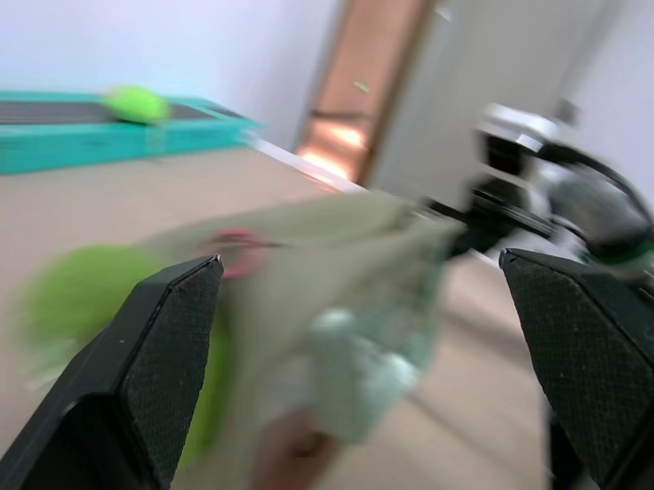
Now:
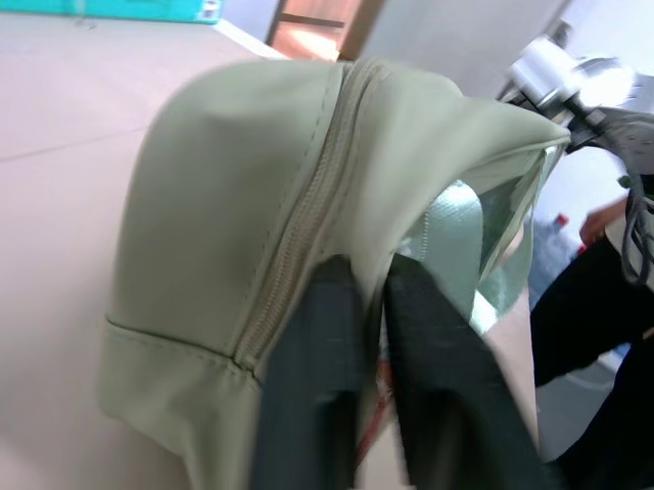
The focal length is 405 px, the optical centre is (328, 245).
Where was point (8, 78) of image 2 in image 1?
[103, 214]
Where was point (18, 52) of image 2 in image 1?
[109, 192]
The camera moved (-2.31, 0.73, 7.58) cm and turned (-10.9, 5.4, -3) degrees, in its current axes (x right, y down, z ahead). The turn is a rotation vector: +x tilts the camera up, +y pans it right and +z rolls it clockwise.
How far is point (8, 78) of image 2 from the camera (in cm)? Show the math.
Match in image 1: (103, 214)
Lens distortion: too large to triangulate
Estimated depth ≈ 30.9 cm
